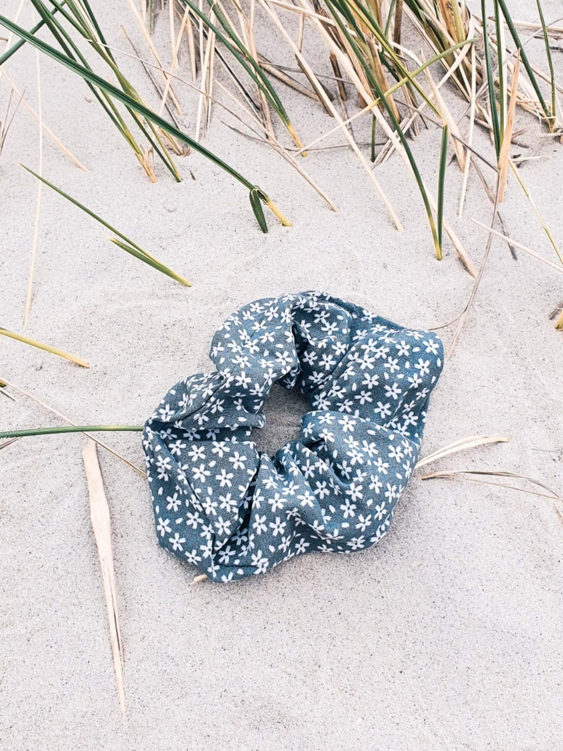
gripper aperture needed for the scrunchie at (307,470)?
roughly 11.8 centimetres
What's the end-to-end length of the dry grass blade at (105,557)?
roughly 9.6 centimetres
